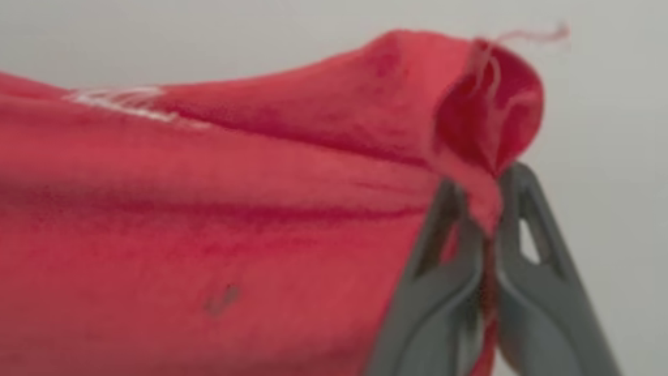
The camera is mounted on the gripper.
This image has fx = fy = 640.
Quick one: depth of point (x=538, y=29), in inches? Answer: 12.2 in.
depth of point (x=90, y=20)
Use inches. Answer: 15.0 in.
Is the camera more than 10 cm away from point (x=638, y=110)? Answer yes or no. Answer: Yes.
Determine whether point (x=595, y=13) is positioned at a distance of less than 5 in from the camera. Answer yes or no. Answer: No.
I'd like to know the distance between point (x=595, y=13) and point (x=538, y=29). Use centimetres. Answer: 3.0 cm.
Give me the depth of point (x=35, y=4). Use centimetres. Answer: 38.5 cm.
